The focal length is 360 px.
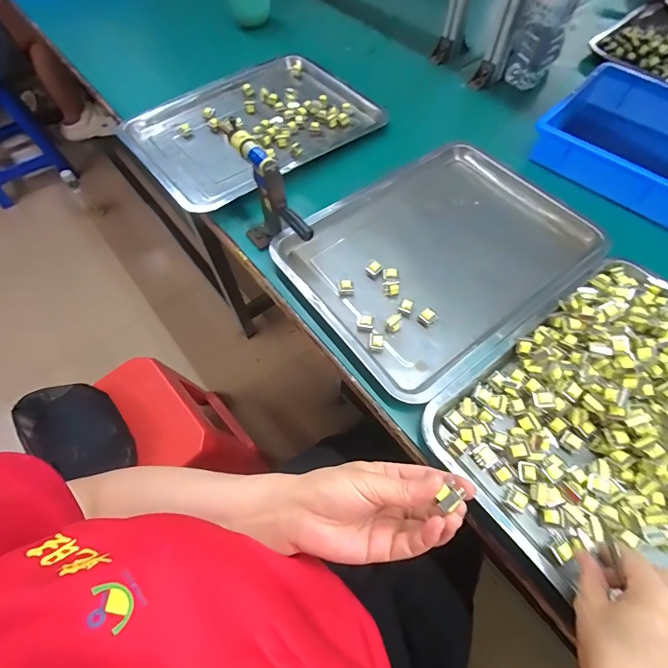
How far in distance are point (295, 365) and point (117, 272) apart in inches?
40.81

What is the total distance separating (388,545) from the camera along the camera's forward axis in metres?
0.273

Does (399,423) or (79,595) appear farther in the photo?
(399,423)

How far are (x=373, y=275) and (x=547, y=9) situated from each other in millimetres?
534

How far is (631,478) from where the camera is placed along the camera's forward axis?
0.358 metres

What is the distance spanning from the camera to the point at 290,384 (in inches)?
45.67

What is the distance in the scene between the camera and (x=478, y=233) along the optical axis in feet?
1.770

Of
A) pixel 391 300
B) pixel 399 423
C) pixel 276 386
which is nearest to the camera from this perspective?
pixel 399 423

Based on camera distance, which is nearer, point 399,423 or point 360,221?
point 399,423

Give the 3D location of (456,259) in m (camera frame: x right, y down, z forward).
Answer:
(0.172, -0.105, 0.514)

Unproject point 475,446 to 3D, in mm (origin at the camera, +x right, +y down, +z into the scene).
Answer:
(145, 115, 374)

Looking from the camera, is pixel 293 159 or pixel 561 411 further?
pixel 293 159

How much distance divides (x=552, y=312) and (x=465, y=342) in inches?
4.27

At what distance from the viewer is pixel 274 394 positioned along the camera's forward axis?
115.0 centimetres

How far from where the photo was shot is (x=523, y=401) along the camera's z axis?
15.71 inches

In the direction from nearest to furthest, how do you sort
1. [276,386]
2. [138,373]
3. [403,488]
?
[403,488] → [138,373] → [276,386]

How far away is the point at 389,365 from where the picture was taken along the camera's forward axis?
0.433m

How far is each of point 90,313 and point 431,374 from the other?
5.632 ft

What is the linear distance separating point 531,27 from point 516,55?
0.140ft

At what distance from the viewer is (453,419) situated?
392 mm

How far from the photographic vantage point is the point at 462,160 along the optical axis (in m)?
0.590

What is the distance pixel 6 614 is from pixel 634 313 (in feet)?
1.819

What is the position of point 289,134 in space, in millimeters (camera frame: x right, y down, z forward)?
(-74, -334, 611)
